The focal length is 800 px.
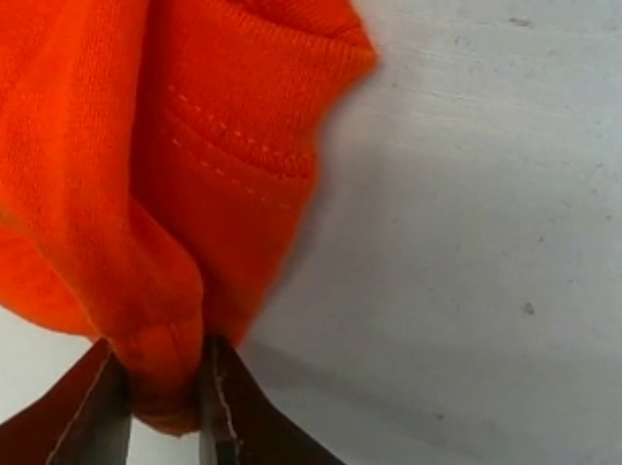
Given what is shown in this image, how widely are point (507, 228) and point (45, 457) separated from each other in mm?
80

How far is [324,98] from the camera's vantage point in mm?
124

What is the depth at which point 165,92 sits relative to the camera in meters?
0.124

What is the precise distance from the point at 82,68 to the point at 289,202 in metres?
0.039

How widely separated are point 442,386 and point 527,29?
0.203 ft

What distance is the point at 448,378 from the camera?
0.472 feet

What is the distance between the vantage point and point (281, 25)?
0.409ft

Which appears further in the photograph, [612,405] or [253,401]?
[612,405]

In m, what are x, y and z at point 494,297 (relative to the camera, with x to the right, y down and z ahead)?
(0.030, 0.011, 0.136)

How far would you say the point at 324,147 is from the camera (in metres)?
0.135

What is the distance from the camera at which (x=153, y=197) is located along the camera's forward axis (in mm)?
131

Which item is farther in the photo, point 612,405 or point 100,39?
point 612,405

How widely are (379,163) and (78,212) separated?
1.97 inches

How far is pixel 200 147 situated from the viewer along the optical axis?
126 mm

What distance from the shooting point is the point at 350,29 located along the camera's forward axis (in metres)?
0.124

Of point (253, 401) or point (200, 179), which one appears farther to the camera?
point (200, 179)

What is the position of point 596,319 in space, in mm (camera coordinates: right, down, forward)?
(45, 14, 132)

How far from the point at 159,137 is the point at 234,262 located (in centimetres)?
2.6

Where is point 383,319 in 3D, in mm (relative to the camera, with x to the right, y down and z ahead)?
(12, 15, 143)

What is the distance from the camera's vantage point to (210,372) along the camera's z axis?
0.398 feet

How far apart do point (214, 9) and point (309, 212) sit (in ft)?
0.128
